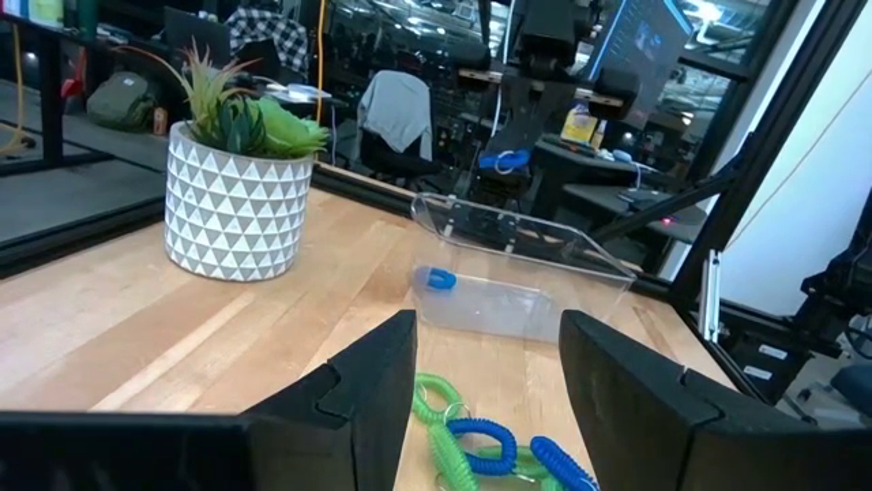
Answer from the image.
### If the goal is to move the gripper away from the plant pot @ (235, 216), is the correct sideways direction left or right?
right

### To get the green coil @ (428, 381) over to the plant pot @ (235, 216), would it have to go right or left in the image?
left

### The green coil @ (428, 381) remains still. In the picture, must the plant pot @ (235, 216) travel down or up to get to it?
down

